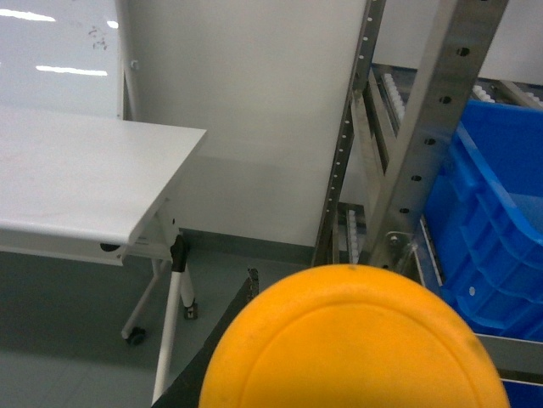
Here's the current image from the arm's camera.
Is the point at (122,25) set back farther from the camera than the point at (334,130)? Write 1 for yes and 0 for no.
0

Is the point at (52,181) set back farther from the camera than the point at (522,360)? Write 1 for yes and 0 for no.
1

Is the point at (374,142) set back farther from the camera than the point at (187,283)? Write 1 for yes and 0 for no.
0

